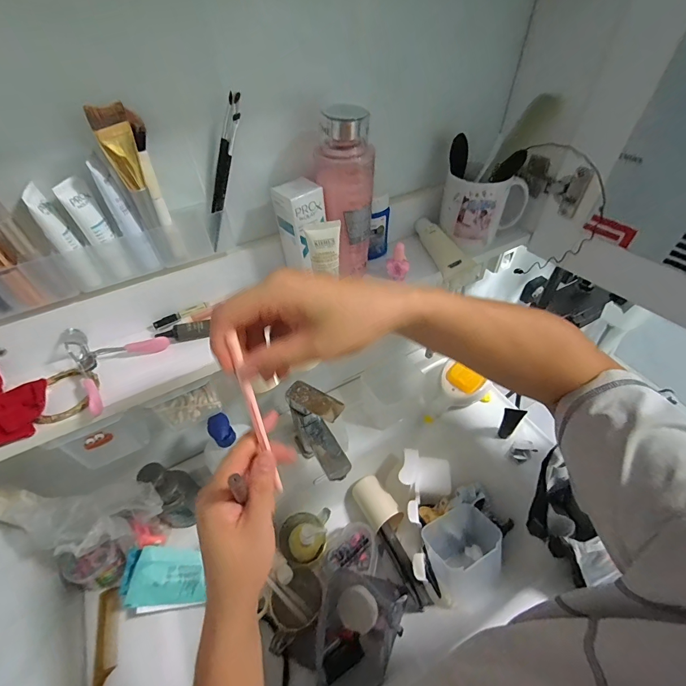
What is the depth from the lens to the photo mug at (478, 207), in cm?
47.8
